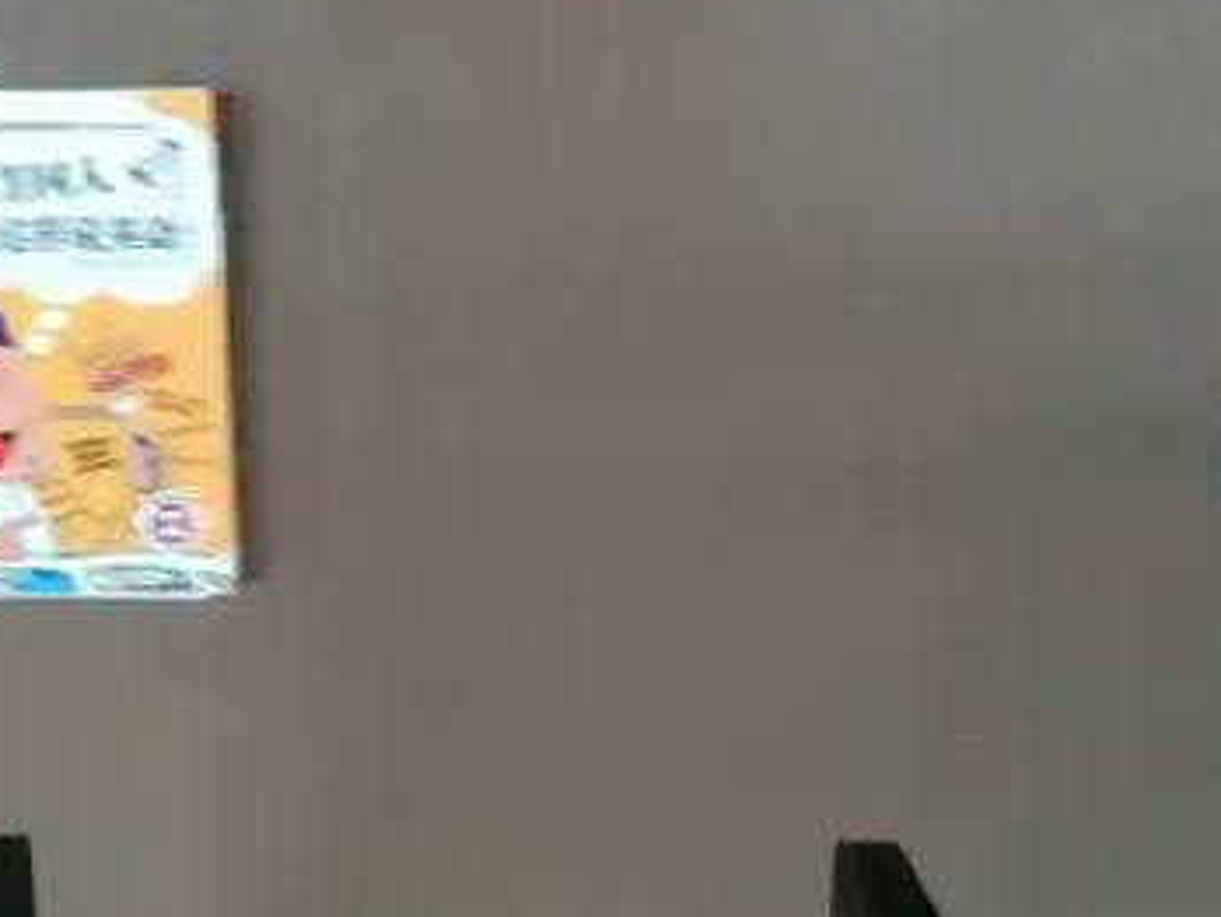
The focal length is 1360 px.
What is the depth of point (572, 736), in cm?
69.6
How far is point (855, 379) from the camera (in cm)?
66.6
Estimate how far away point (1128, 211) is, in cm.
65.6
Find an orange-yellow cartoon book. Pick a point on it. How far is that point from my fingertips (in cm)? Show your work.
Where the fingertips would meet: at (441, 859), depth ≈ 15.6 cm
Orange-yellow cartoon book: at (29, 397), depth ≈ 62.9 cm
Forward = object depth − fingertip depth = 62.9 − 15.6 = 47.3 cm
Right of the fingertips ≈ -21.6 cm
Down from the fingertips ≈ -6.1 cm
Distance = √(forward² + right² + down²) = √(47.3² + (-21.6)² + (-6.1)²) = 52.4 cm
